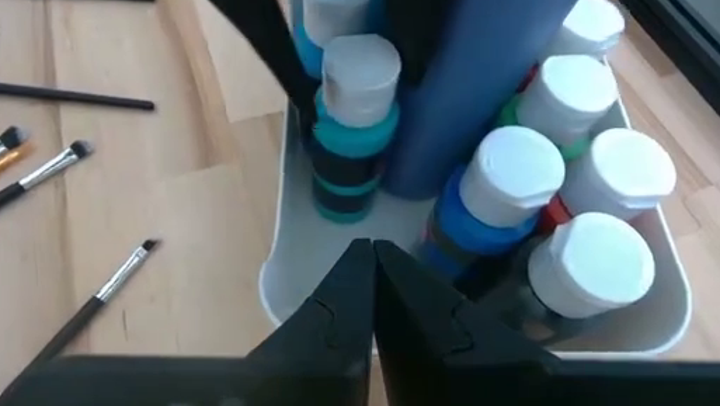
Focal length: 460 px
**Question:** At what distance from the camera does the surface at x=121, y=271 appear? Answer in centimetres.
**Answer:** 21.4 centimetres

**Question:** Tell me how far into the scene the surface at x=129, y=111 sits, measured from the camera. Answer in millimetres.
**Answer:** 259 millimetres

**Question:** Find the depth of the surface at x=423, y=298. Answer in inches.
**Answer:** 2.9 inches

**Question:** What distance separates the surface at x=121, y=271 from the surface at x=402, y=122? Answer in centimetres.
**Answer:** 15.1 centimetres

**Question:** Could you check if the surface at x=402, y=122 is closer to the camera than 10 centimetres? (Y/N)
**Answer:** N

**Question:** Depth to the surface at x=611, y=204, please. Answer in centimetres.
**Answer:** 14.5 centimetres

